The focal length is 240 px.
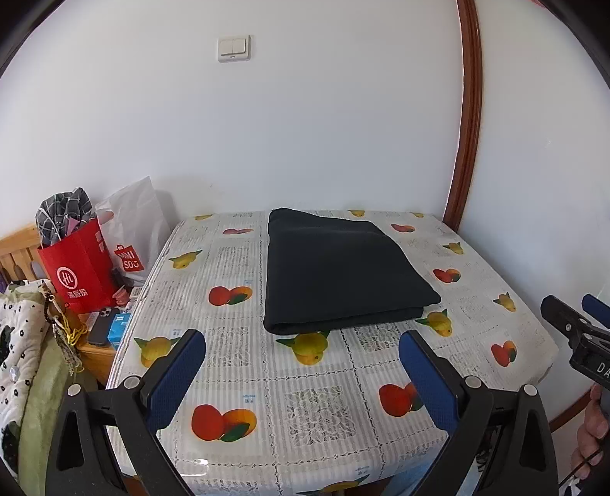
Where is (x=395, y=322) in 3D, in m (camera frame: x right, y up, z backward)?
(0.153, -0.123, -0.362)

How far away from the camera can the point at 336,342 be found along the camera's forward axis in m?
0.33

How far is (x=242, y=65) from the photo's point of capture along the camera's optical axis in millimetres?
486

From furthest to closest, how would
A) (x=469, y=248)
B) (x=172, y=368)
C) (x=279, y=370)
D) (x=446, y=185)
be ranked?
(x=446, y=185) > (x=469, y=248) > (x=279, y=370) > (x=172, y=368)

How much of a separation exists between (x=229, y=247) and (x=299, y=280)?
24.7 cm

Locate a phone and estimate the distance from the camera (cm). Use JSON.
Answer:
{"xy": [103, 324], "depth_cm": 44.6}

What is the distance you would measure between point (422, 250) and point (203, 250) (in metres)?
0.54

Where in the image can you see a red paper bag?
(77, 270)

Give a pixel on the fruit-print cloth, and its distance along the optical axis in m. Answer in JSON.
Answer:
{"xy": [325, 406], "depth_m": 0.239}

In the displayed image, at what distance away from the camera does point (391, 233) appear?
2.076ft

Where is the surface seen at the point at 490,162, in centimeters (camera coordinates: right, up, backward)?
(62.6, 29.9, -57.8)

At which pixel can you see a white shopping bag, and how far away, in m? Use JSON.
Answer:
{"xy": [132, 228], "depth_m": 0.523}

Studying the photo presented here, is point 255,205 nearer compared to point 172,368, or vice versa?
point 172,368

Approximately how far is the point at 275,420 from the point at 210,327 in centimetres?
18.1

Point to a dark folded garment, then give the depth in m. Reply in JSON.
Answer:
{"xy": [340, 270], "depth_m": 0.377}

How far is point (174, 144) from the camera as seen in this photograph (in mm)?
558

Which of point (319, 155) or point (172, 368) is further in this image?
point (319, 155)

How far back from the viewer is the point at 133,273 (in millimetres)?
579

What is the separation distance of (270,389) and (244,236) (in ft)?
1.29

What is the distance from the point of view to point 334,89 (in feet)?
1.83

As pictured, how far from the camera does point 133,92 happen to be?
1.443ft

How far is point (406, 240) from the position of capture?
60.8 centimetres
